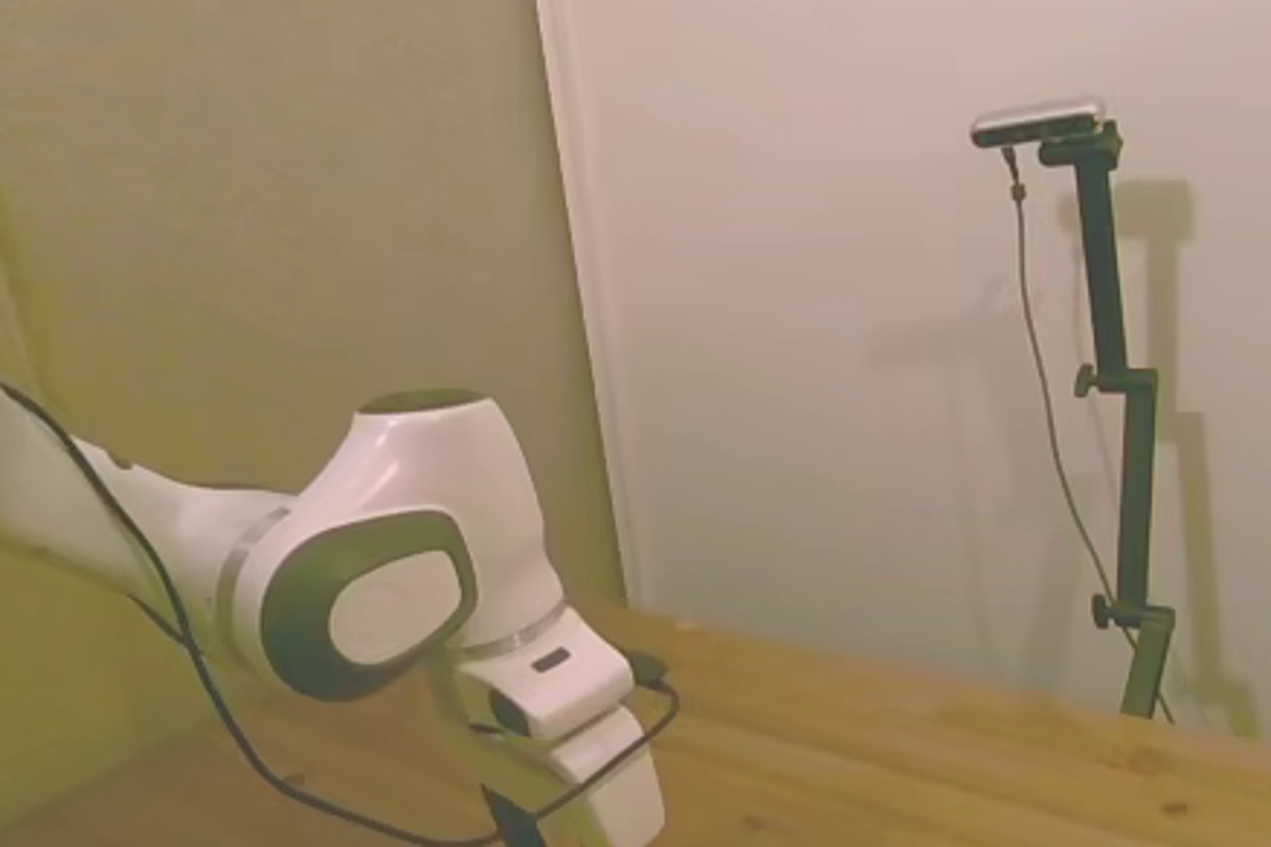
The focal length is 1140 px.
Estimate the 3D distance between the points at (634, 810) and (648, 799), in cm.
1.1
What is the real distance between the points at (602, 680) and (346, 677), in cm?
13.2
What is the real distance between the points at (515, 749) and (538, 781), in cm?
2.6
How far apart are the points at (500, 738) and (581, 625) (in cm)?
9.3
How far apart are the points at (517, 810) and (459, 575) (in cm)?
22.6
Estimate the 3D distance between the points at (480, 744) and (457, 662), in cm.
10.0
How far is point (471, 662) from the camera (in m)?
0.60
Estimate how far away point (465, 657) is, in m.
0.60
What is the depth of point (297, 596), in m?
0.52
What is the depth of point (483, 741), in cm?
68.0
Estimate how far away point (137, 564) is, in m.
0.58
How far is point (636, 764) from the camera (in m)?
0.60
